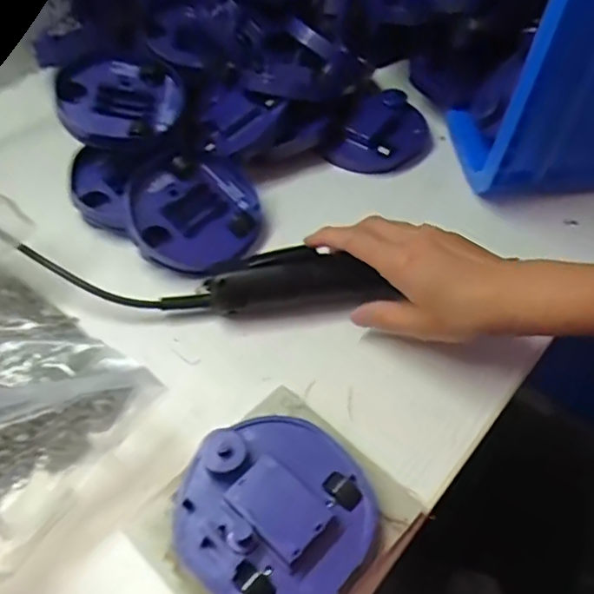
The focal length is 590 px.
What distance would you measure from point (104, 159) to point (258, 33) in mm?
205

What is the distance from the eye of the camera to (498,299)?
0.359 m

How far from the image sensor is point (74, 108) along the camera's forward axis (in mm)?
512

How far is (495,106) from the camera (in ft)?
1.675

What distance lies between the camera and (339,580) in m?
0.316

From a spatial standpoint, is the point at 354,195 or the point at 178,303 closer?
the point at 178,303

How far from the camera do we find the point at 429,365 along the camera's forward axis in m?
0.424

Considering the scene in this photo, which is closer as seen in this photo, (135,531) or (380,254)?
(135,531)

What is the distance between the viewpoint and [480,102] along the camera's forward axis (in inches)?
21.23

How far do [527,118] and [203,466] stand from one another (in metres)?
0.343

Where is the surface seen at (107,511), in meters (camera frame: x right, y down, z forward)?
(-0.117, 0.132, 0.365)

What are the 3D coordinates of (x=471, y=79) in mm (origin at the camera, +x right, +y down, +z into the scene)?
(167, -208, 567)

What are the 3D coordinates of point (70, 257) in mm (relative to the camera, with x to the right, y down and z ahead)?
(-176, -31, 461)

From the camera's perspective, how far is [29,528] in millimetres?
356

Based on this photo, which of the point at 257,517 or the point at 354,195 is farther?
the point at 354,195

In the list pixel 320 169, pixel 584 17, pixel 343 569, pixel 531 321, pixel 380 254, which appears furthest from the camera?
pixel 320 169

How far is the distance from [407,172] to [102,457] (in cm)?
35.8

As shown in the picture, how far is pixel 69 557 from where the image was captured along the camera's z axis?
0.348m

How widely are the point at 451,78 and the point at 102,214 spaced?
13.72 inches

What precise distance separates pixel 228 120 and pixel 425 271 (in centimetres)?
24.5

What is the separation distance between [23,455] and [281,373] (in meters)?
0.174

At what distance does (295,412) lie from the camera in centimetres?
39.1

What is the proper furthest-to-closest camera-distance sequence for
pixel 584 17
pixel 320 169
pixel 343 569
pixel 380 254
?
pixel 320 169 > pixel 584 17 > pixel 380 254 > pixel 343 569
